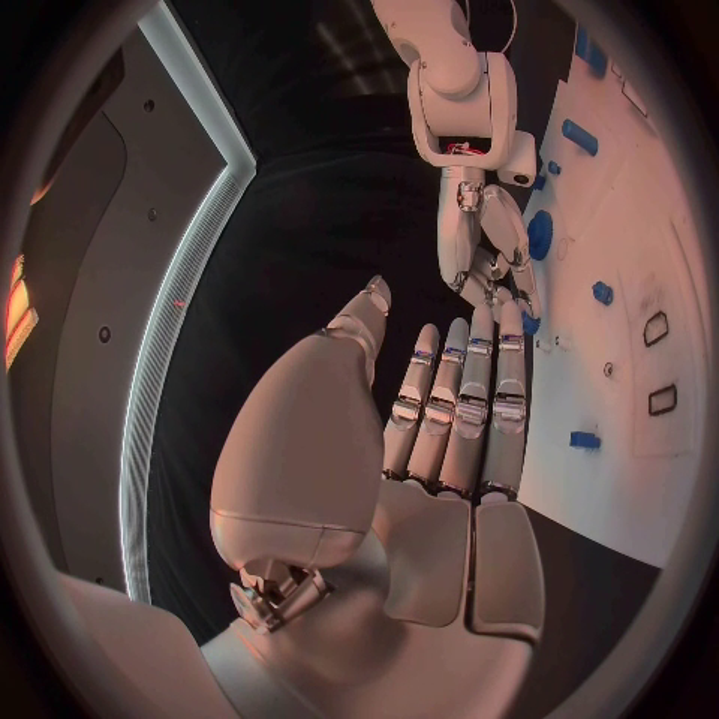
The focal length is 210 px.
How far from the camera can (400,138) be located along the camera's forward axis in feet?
3.13

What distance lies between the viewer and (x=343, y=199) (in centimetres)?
89.2

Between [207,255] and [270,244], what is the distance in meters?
0.59

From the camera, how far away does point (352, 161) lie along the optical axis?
0.98 meters

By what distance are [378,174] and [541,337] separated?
1.03 metres

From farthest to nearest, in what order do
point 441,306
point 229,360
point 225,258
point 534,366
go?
point 225,258, point 229,360, point 441,306, point 534,366

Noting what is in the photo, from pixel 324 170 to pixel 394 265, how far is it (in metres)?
0.80

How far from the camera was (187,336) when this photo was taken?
3.138 feet

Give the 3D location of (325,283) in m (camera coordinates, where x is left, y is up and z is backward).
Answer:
(0.150, 0.245, -0.778)

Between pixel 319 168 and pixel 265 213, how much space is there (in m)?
0.41

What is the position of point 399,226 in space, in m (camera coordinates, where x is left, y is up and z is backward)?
(-0.148, 0.444, -0.765)

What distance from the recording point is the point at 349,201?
87.9 centimetres

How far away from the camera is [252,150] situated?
1223 mm

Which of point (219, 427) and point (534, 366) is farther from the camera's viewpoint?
point (219, 427)

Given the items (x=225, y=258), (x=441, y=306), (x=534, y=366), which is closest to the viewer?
(x=534, y=366)

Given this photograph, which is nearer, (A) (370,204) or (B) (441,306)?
(B) (441,306)

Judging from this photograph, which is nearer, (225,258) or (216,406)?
(216,406)

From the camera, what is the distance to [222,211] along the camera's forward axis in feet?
3.65

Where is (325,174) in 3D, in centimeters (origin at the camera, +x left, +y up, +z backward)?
(22.3, 88.7, -100.4)

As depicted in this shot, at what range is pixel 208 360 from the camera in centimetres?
85.0

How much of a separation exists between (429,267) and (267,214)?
1.00 m

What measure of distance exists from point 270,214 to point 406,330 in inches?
39.73

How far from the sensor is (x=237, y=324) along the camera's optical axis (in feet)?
2.80
